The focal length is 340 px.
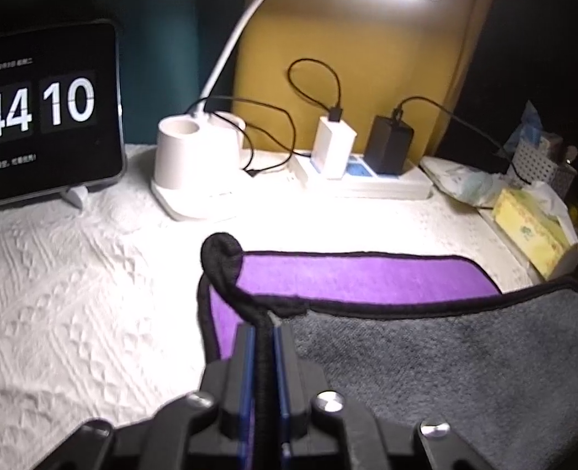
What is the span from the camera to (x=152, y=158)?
0.375 meters

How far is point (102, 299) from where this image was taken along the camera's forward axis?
8.43 inches

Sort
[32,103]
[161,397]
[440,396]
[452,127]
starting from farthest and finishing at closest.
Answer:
1. [452,127]
2. [32,103]
3. [161,397]
4. [440,396]

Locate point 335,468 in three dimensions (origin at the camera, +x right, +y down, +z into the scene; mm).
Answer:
(12, 53, 64)

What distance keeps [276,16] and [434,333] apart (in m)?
0.344

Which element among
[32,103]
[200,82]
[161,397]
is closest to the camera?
[161,397]

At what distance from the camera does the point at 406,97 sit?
39.5cm

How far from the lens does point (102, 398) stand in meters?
0.159

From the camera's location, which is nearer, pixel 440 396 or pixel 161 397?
pixel 440 396

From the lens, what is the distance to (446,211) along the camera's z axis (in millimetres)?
436

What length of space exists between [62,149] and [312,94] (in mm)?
290

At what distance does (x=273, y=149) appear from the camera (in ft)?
1.408

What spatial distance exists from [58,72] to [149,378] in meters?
0.303

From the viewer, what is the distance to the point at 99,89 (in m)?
0.284

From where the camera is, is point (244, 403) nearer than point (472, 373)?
Yes

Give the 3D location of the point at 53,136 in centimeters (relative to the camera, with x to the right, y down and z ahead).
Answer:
(-23.0, -10.2, 26.6)

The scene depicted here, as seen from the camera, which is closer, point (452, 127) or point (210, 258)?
point (210, 258)

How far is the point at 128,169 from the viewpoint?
0.350 m

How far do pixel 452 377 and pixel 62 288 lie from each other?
0.850ft

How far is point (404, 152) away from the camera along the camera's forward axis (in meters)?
0.401

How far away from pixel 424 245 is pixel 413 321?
22.9 cm

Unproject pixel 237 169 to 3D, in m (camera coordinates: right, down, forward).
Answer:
(-0.056, -0.072, 0.365)

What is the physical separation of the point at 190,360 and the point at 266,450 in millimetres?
122
